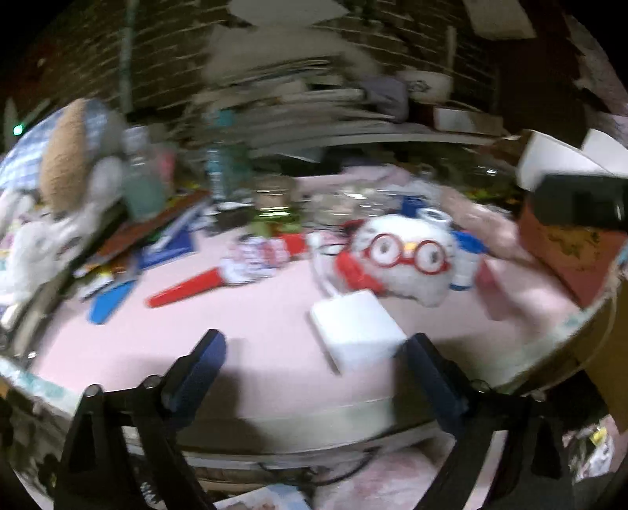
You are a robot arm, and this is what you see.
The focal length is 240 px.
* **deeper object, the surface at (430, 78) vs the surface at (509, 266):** the surface at (430, 78)
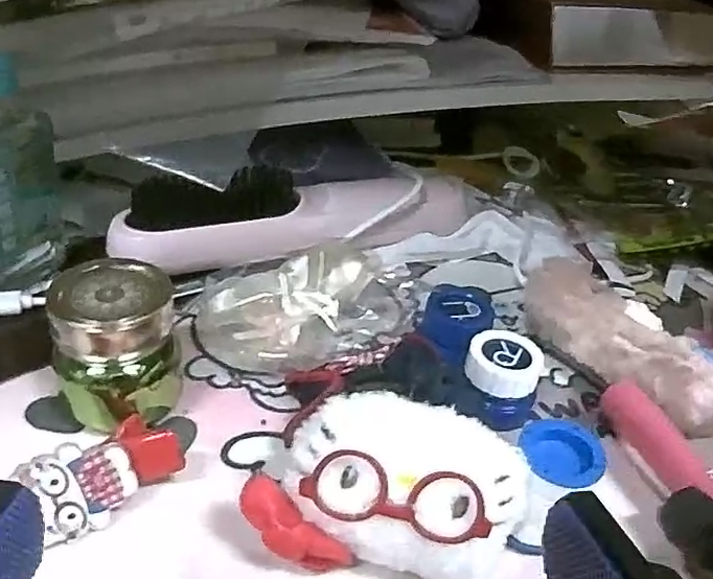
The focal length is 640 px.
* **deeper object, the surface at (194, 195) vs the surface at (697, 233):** the surface at (697, 233)
